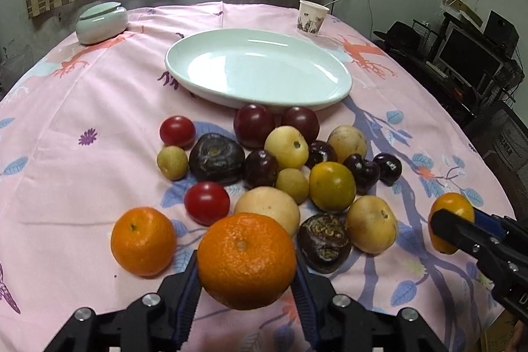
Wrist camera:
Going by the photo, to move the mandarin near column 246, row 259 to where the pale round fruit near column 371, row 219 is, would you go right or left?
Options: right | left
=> right
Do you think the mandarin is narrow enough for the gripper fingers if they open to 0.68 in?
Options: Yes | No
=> No
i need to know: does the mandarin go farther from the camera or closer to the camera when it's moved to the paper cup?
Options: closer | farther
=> farther
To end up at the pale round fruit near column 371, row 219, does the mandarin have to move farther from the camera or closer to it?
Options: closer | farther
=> farther
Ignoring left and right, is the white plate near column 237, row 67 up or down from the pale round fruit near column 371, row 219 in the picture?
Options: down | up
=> up
